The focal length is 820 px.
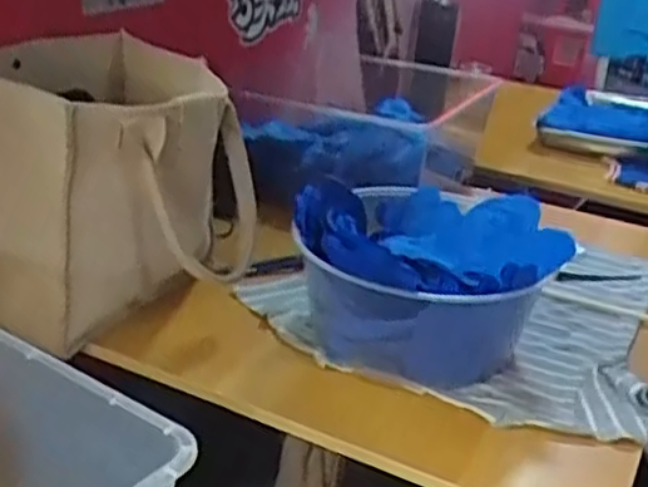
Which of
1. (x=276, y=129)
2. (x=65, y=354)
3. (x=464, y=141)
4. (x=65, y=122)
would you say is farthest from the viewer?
(x=464, y=141)

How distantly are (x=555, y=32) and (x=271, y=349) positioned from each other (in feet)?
6.572

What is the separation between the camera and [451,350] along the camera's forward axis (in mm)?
665

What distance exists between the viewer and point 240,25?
3.575 feet

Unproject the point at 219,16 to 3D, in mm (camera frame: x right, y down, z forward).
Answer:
(-129, -281, 1033)

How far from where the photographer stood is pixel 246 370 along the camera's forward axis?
696 mm

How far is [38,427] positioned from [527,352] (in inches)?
16.85

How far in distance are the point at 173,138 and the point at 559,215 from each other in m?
0.592

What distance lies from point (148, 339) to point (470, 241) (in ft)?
1.000

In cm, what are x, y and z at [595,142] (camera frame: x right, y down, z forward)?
(47.3, -17.5, 143.3)

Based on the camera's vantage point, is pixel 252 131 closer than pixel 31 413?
No

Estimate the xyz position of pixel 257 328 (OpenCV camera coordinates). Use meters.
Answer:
(-0.061, 0.078, 0.759)

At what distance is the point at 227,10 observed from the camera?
1044 mm

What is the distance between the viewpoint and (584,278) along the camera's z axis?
2.918ft

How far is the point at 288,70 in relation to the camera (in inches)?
48.91

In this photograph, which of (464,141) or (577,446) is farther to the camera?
(464,141)

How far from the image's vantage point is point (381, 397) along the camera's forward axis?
671 millimetres

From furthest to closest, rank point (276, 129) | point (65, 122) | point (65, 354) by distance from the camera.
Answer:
point (276, 129) > point (65, 354) > point (65, 122)

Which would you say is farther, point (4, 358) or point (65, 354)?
point (65, 354)

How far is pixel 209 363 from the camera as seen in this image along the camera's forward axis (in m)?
0.702

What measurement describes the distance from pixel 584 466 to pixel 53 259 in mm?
447

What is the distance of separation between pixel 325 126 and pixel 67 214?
420mm

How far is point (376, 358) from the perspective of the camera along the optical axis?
674 millimetres
